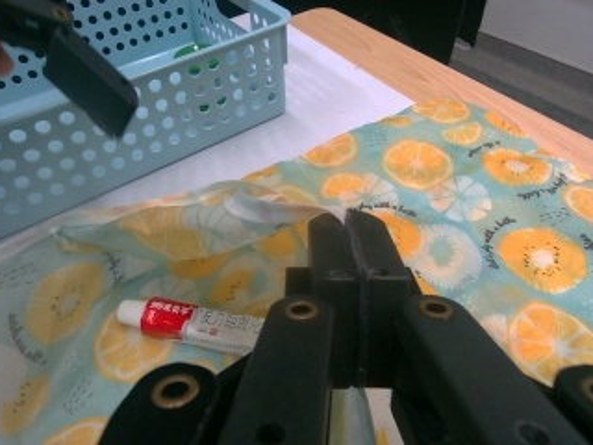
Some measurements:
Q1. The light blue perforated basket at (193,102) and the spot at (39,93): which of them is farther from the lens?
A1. spot at (39,93)

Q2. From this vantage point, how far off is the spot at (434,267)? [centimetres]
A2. 24.0

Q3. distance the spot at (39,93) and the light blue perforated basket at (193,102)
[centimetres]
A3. 22.2

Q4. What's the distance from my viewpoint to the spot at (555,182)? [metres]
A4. 0.268

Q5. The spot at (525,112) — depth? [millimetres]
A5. 368

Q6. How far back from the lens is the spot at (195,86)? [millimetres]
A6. 292

